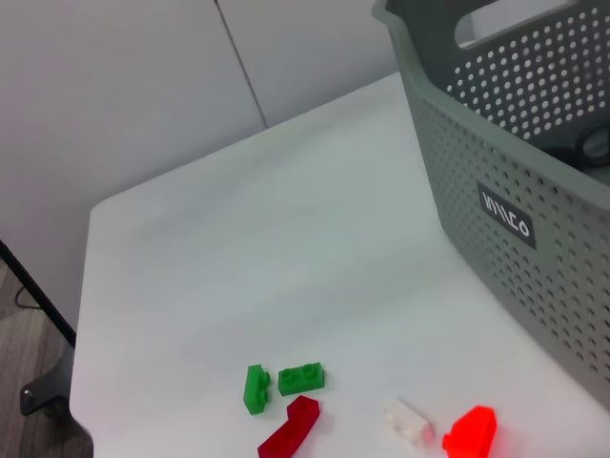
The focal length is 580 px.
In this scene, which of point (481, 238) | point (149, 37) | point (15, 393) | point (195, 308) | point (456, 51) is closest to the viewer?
point (481, 238)

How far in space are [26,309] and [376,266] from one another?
6.343 feet

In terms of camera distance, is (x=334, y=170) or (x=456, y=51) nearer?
(x=456, y=51)

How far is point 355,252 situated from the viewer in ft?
1.667

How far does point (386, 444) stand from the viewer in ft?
1.150

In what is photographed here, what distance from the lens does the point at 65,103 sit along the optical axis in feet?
2.430

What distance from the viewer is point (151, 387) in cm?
45.9

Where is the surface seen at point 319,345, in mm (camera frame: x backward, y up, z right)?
(-434, -86, 7)

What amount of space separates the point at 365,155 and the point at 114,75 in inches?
13.59

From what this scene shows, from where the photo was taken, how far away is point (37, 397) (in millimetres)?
1495

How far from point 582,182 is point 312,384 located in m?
0.231

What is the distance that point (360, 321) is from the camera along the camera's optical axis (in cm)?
44.0

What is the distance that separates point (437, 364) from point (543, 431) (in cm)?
8.0

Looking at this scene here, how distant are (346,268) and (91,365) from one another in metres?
0.237

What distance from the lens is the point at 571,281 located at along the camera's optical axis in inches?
11.21

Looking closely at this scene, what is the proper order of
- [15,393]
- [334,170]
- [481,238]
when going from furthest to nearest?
[15,393], [334,170], [481,238]

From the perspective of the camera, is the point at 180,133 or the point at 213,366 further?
the point at 180,133

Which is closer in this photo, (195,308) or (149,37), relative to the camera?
(195,308)

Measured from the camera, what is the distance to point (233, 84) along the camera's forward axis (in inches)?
31.13

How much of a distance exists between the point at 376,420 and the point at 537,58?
31.7cm

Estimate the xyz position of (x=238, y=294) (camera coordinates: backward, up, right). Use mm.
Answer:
(-517, -56, -65)

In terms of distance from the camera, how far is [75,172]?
0.785 m

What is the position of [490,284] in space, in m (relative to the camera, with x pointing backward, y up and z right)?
(-0.402, -0.037, 0.124)
